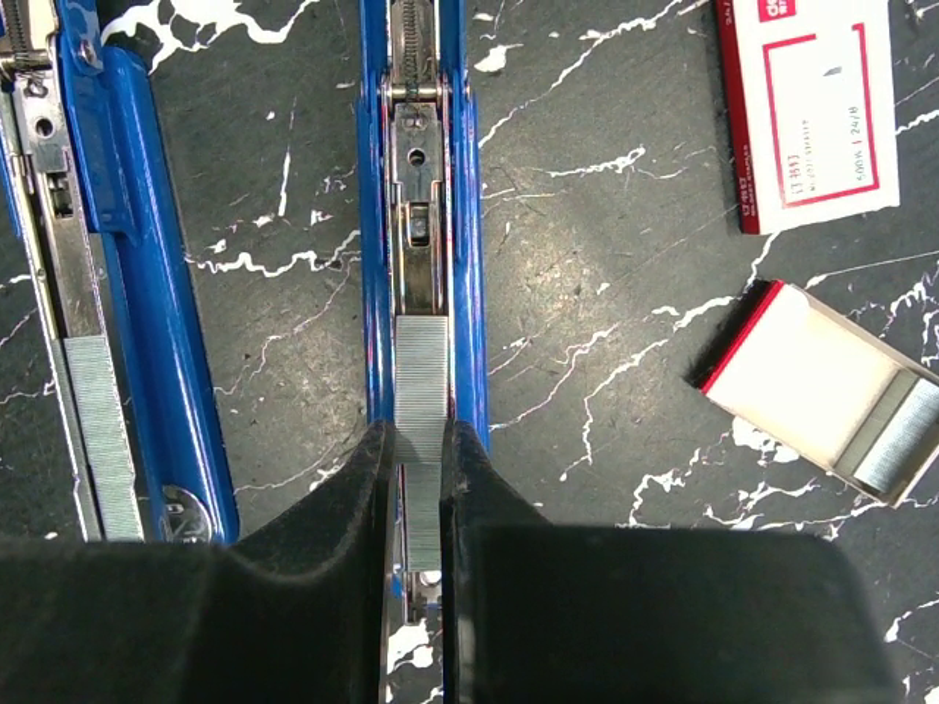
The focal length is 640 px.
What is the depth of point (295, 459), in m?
0.194
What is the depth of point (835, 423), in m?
0.192
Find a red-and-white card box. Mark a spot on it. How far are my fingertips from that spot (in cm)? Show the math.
Where the fingertips would meet: at (422, 434), depth ~ 14.9 cm
Red-and-white card box: at (806, 47), depth ~ 16.2 cm
Forward = object depth - fingertip depth = 16.2 - 14.9 = 1.3 cm
Right of the fingertips ~ 9.8 cm
Down from the fingertips ~ -9.8 cm
Straight-line distance = sqrt(forward**2 + right**2 + down**2) = sqrt(1.3**2 + 9.8**2 + (-9.8)**2) = 13.9 cm
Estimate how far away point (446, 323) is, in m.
0.146
